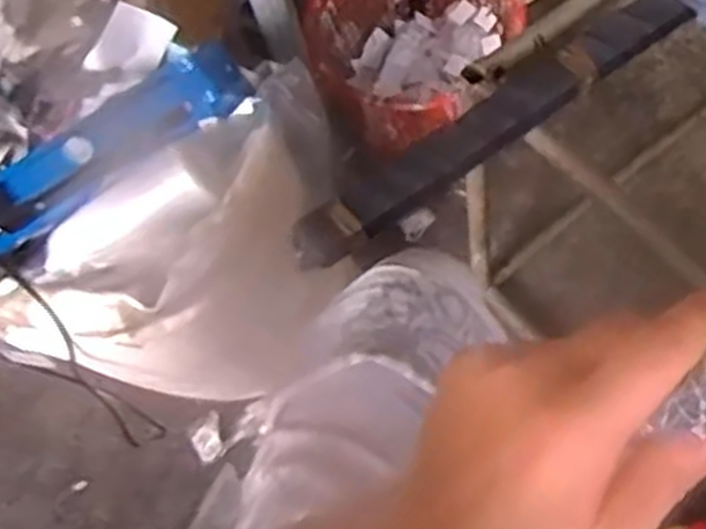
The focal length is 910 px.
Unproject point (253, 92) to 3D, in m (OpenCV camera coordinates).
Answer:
(-0.095, -0.177, 0.944)

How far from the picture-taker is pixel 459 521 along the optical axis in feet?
0.93

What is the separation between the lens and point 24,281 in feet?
2.99

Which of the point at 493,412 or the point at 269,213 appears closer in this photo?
the point at 493,412

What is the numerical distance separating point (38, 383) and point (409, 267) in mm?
793

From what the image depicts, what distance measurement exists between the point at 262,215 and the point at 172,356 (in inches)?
6.67

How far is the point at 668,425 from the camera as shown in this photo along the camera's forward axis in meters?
0.27

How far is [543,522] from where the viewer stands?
0.881 ft

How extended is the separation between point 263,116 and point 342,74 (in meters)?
0.40

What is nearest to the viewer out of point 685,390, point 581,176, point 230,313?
point 685,390

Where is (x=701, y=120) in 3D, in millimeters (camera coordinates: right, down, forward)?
(539, -222, 1319)

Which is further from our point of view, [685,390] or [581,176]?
[581,176]

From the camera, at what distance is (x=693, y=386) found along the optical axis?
0.879ft

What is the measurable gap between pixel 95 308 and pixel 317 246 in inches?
9.19

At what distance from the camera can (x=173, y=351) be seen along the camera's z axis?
3.126ft

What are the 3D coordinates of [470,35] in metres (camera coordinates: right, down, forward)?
(0.166, -0.317, 1.226)

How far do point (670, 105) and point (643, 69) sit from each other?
74 mm

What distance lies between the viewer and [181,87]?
886mm

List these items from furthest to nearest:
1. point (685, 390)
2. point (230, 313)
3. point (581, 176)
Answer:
point (230, 313), point (581, 176), point (685, 390)

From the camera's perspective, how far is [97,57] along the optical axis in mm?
967

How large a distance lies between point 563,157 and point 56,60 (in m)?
0.56

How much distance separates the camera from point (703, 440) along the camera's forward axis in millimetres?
273

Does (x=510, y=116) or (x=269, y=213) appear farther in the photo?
(x=269, y=213)
